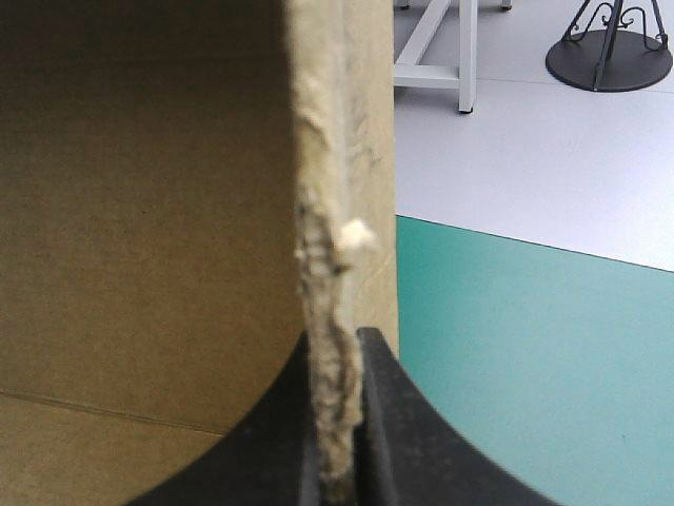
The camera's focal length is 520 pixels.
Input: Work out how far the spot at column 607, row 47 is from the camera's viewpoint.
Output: 2.40 m.
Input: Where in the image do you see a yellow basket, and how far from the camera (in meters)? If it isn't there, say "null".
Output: null
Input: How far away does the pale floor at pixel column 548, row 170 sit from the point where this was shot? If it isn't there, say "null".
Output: 1.94 m.
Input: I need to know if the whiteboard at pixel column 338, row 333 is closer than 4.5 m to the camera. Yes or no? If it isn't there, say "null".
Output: null
